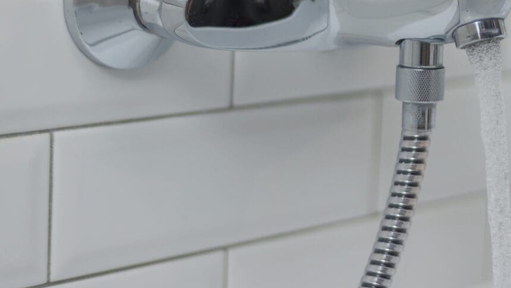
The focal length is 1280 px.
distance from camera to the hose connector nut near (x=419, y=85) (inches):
24.1
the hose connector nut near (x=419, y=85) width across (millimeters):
23
